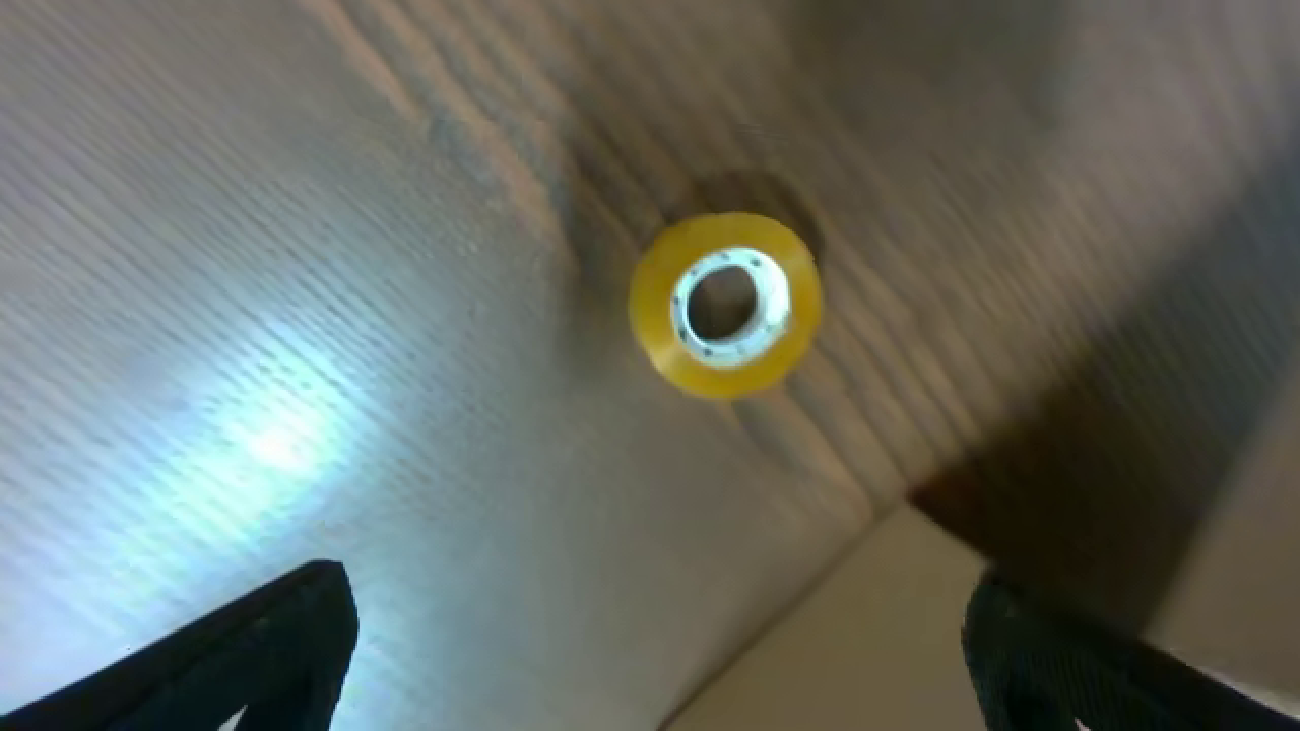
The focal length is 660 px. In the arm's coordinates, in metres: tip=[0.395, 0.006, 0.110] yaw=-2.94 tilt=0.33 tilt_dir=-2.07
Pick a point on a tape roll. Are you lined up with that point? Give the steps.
Tape roll: pixel (728, 366)
Spot straight below the gripper: (572, 397)
Offset right in the image: about 0.044 m
Offset up in the image: about 0.012 m
Image right, in the arm's axes = (cos(yaw), sin(yaw)) = (cos(-2.94), sin(-2.94)) = (-0.980, -0.200)
Image up, in the arm's axes = (-sin(yaw), cos(yaw)) = (0.200, -0.980)
Move = offset right * image right + offset up * image up = 0.044 * (-0.980, -0.200) + 0.012 * (0.200, -0.980) = (-0.041, -0.021) m
Goal = tip + move = (0.395, 0.006) + (-0.041, -0.021) = (0.354, -0.015) m
Length of the move = sqrt((-0.041)^2 + (-0.021)^2) = 0.046 m
Lined up (within 0.02 m)? 0.046 >= 0.02, so no
